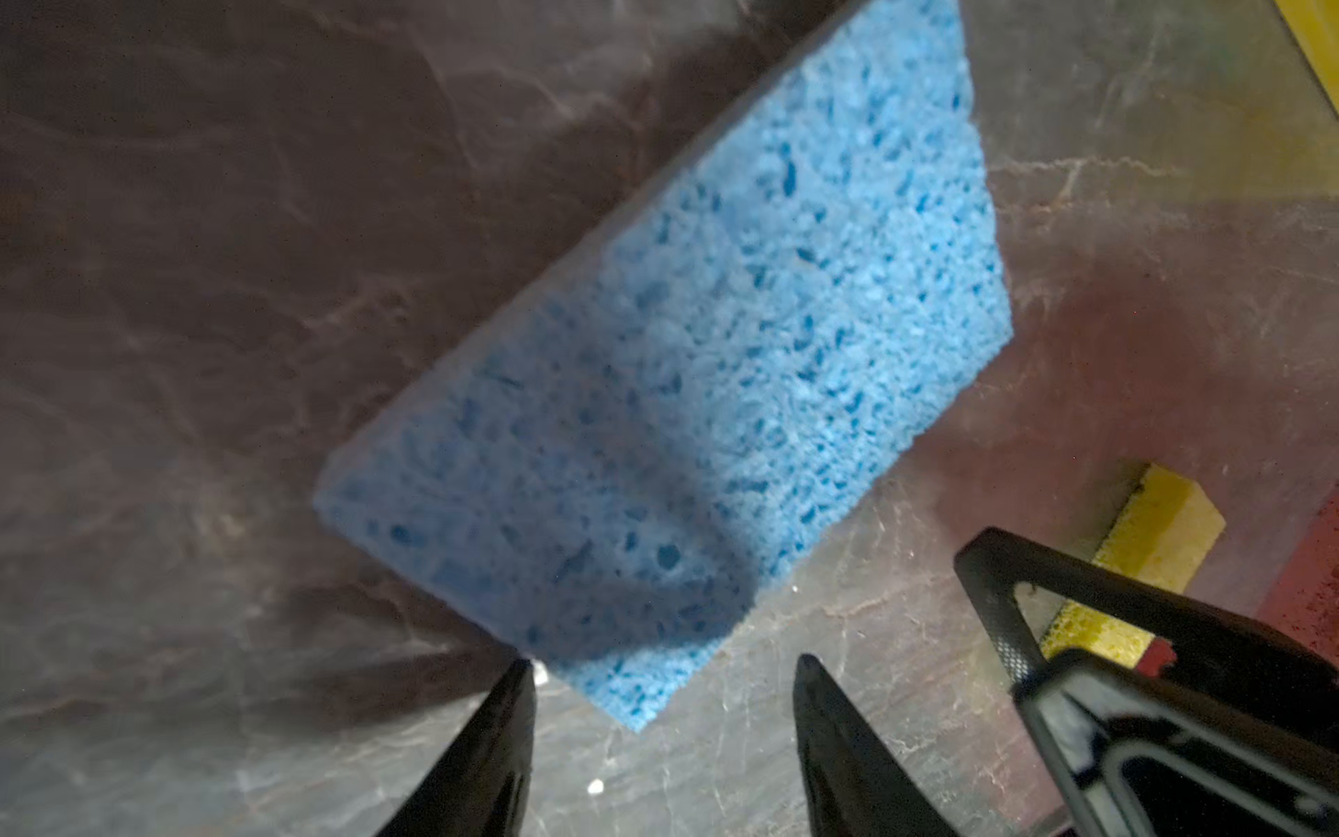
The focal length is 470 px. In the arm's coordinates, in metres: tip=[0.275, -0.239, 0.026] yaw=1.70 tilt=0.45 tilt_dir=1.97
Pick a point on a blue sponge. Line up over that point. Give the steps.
Blue sponge: pixel (621, 460)
Where the gripper would land: (657, 682)
Gap right in the picture ≈ -0.007 m
Gap up in the picture ≈ 0.047 m
Picture right, in the arm's axes = (cos(yaw), sin(yaw)) = (cos(1.70), sin(1.70)) = (-0.129, 0.992)
Picture up, in the arm's axes = (-sin(yaw), cos(yaw)) = (-0.992, -0.129)
Move = gap right × picture right + gap up × picture up = -0.007 × (-0.129, 0.992) + 0.047 × (-0.992, -0.129) = (-0.046, -0.013) m
Goal = tip + move = (0.275, -0.239) + (-0.046, -0.013) = (0.229, -0.252) m
Distance to move = √((-0.046)² + (-0.013)²) = 0.048 m
Lined up before moving (within 0.02 m)? 0.048 ≥ 0.02, so no
